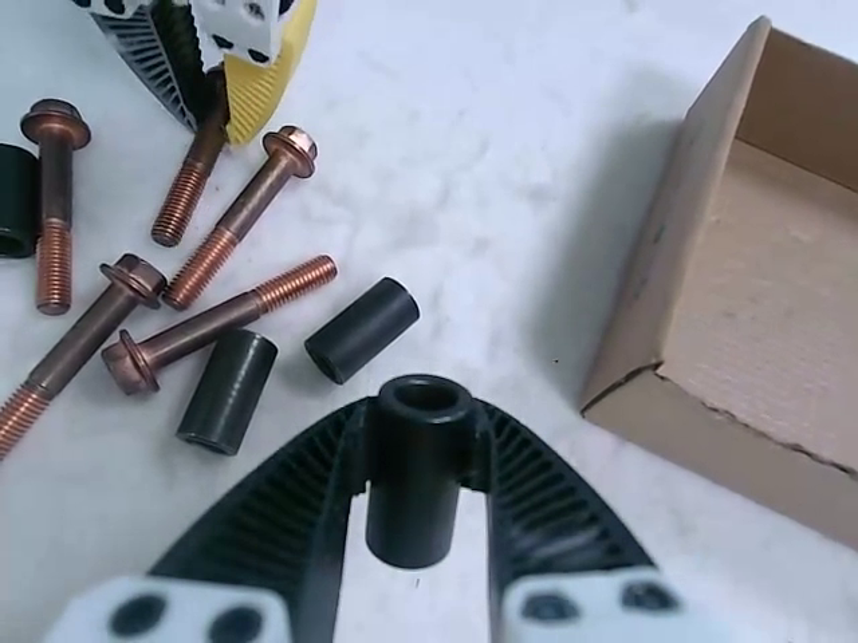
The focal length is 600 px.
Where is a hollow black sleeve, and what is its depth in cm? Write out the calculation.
Pixel: (418, 482)
Opposite edges: (414, 568), (422, 376)
Size in the image = sqrt((422 - 414)^2 + (568 - 376)^2) = 192 px
Real size: about 4.2 cm
Depth = focal length * real size / size in the image = 600 * 4.2 / 192 = 13.1 cm
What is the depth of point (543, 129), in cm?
25.0
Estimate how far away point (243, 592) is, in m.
0.075
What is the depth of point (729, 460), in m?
0.179
